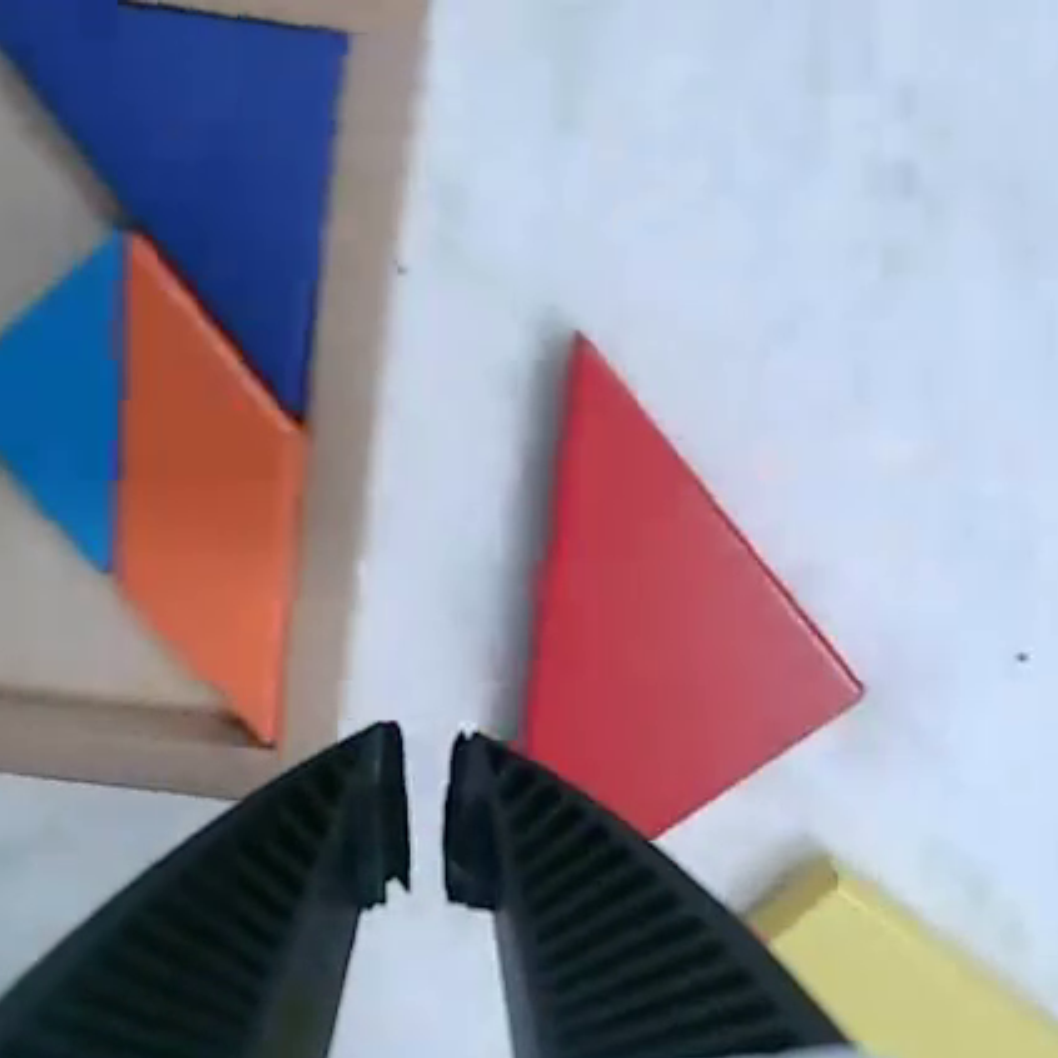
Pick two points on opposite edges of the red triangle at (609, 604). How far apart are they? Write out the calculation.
Actual size ≈ 3.4 cm
Opposite edges: (534, 664), (724, 514)
Size in the image = sqrt((724 - 534)^2 + (664 - 514)^2) = 242 px
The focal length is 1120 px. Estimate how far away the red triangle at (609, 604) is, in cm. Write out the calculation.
Distance from the camera = focal length * actual size / size in the image = 1120 * 3.4 / 242 = 15.7 cm
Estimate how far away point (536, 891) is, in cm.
10.2
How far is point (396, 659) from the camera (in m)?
0.17
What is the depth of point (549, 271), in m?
0.15
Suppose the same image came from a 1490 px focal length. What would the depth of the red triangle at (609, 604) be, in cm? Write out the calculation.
Distance from the camera = focal length * actual size / size in the image = 1490 * 3.4 / 242 = 20.9 cm
